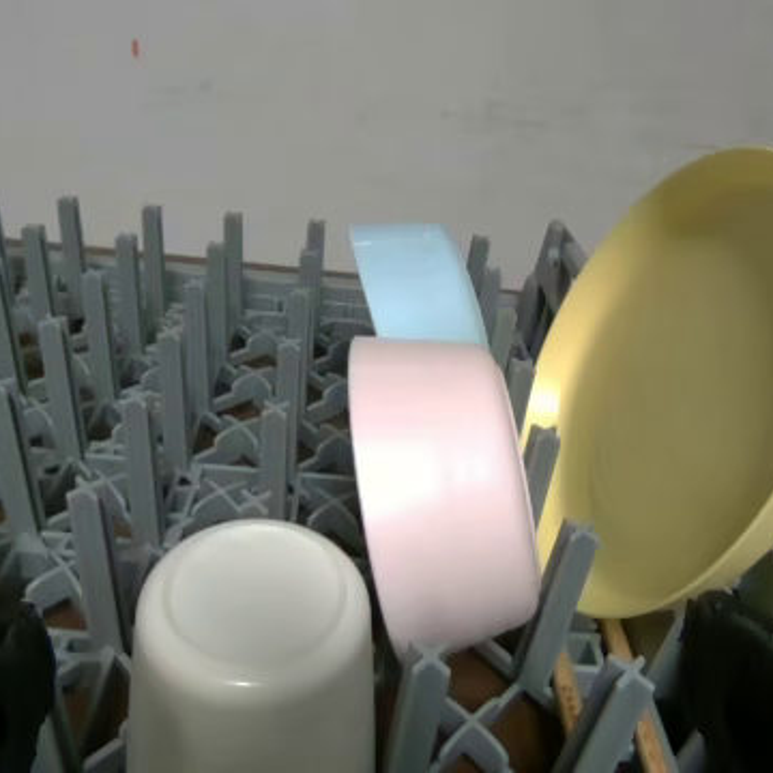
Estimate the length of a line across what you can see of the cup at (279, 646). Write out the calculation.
Physical size ≈ 5.7 cm
Edges: (134, 646), (372, 646)
Size in pixels = 372 − 134 = 238 px
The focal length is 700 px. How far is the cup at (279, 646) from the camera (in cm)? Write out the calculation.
Depth = focal length × physical size ÷ size in pixels = 700 × 5.7 ÷ 238 = 16.8 cm
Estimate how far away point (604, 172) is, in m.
0.567
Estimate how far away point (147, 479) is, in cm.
28.8
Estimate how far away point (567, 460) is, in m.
0.327
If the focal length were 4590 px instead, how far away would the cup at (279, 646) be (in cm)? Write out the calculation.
Depth = focal length × physical size ÷ size in pixels = 4590 × 5.7 ÷ 238 = 109.9 cm
